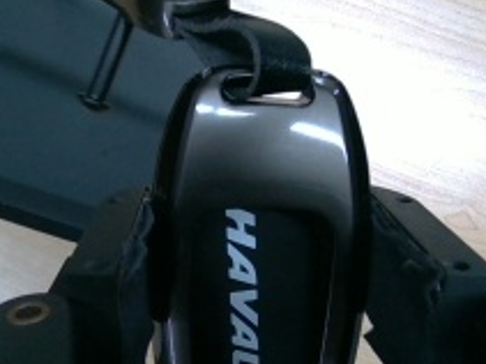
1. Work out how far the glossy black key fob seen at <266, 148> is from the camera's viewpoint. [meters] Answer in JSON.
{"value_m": 0.089}
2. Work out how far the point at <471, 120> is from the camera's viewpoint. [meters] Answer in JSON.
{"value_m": 0.312}
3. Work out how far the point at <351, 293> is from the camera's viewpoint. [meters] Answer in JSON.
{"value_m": 0.094}
